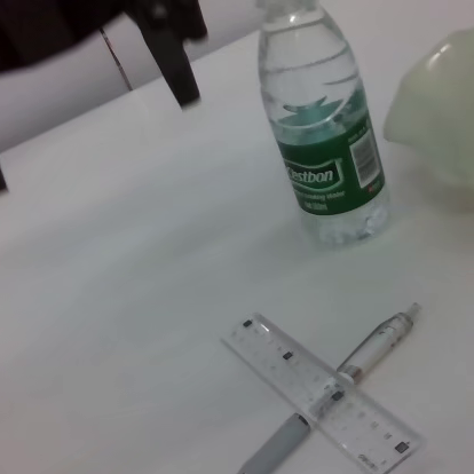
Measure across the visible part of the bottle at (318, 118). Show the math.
Actual size ≈ 5.8 cm
Endpoints: (271, 130), (367, 106)
Size in the image = √((367 − 271)² + (130 − 106)²) = 99 px
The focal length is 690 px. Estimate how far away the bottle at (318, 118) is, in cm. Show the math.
Depth = focal length × actual size / size in the image = 690 × 5.8 / 99 = 40.4 cm
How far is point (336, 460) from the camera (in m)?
0.333
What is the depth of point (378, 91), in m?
0.608
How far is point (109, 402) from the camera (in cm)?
41.6
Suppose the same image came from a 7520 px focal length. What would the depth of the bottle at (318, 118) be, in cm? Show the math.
Depth = focal length × actual size / size in the image = 7520 × 5.8 / 99 = 440.6 cm
